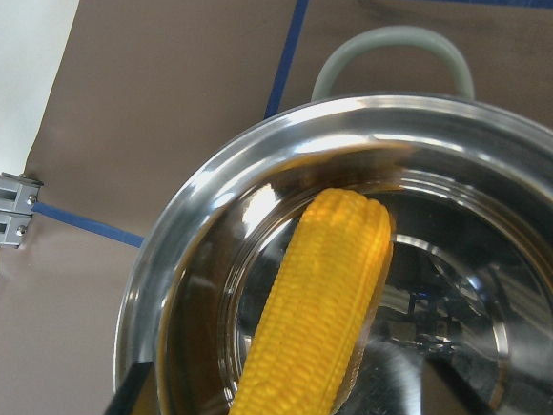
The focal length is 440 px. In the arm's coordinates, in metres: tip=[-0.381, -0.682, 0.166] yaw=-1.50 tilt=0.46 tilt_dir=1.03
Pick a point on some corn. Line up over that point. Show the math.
Corn: pixel (334, 263)
Where the gripper would land: (324, 344)
Offset right in the image ≈ 0.006 m
Offset up in the image ≈ 0.040 m
Image right, in the arm's axes = (cos(yaw), sin(yaw)) = (cos(-1.50), sin(-1.50)) = (0.071, -0.997)
Image up, in the arm's axes = (-sin(yaw), cos(yaw)) = (0.997, 0.071)
Move = offset right × image right + offset up × image up = 0.006 × (0.071, -0.997) + 0.040 × (0.997, 0.071) = (0.040, -0.003) m
Goal = tip + move = (-0.381, -0.682) + (0.040, -0.003) = (-0.341, -0.685) m
Length of the move = √(0.040² + (-0.003)²) = 0.040 m
Lined up to begin with (within 0.02 m)? 0.040 ≥ 0.02, so no
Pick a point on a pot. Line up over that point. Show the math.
Pot: pixel (459, 168)
Where the gripper would land: (324, 344)
Offset right in the image ≈ 0.067 m
Offset up in the image ≈ 0.081 m
Image right, in the arm's axes = (cos(yaw), sin(yaw)) = (cos(-1.50), sin(-1.50)) = (0.071, -0.997)
Image up, in the arm's axes = (-sin(yaw), cos(yaw)) = (0.997, 0.071)
Move = offset right × image right + offset up × image up = 0.067 × (0.071, -0.997) + 0.081 × (0.997, 0.071) = (0.086, -0.061) m
Goal = tip + move = (-0.381, -0.682) + (0.086, -0.061) = (-0.295, -0.743) m
Length of the move = √(0.086² + (-0.061)²) = 0.105 m
Lined up to begin with (within 0.02 m)? 0.105 ≥ 0.02, so no
